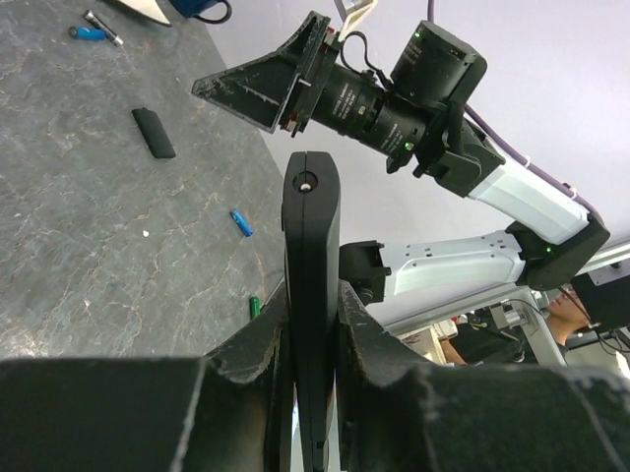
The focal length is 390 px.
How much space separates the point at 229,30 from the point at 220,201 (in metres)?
0.437

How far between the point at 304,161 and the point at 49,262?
247 millimetres

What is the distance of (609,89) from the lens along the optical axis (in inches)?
27.60

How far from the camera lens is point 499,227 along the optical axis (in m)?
0.811

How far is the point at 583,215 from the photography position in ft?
1.550

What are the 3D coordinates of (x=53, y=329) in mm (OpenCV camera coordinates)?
(-172, 60, 245)

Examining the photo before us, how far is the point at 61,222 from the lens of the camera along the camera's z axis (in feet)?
0.922

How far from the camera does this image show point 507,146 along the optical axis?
1.418 ft

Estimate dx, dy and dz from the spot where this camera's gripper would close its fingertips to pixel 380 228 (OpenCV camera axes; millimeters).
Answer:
(132, -37, 695)

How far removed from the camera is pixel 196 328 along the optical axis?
0.370m

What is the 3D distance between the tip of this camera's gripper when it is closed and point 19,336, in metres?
0.196

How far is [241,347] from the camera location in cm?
8.4

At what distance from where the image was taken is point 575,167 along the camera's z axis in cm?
75.3

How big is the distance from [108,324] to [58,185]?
0.113 meters

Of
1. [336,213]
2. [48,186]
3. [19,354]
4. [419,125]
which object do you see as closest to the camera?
[336,213]

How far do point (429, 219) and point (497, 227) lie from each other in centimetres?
14.2

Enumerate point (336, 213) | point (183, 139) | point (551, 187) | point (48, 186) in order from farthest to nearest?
point (183, 139)
point (551, 187)
point (48, 186)
point (336, 213)

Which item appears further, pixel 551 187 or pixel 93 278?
pixel 551 187

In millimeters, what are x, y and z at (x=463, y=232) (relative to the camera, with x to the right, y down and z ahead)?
(304, -9, 825)

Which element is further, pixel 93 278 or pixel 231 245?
pixel 231 245

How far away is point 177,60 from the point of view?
22.27 inches

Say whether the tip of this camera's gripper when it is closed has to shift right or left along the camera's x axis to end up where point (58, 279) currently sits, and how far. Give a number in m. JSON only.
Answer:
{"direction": "left", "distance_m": 0.177}

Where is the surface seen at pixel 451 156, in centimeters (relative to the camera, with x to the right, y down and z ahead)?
(12.4, -7.6, 36.7)

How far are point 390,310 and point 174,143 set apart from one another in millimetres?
613

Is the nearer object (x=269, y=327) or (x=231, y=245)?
(x=269, y=327)

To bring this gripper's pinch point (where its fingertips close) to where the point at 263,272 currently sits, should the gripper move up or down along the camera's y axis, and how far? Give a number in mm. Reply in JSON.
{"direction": "down", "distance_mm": 32}

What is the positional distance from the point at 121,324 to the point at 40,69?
0.225 m
